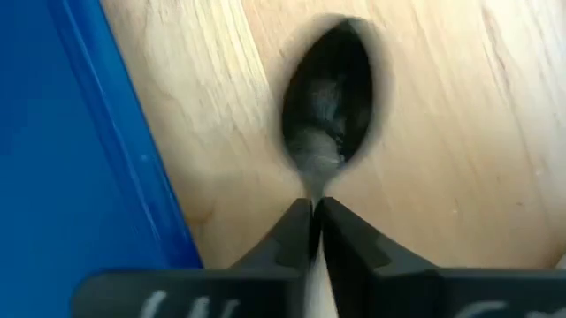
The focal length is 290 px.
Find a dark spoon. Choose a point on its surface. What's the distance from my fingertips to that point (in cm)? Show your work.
Where the fingertips would meet: pixel (311, 209), depth ≈ 10.9 cm
Dark spoon: pixel (332, 97), depth ≈ 8.3 cm
Ahead = object depth - fingertip depth = 8.3 - 10.9 = -2.6 cm
Right of the fingertips ≈ 0.3 cm
Down from the fingertips ≈ -3.7 cm
Total distance = √(ahead² + right² + down²) = √((-2.6)² + 0.3² + (-3.7)²) = 4.5 cm
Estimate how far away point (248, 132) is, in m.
0.085
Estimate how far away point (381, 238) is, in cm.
7.1
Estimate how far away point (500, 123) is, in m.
0.092
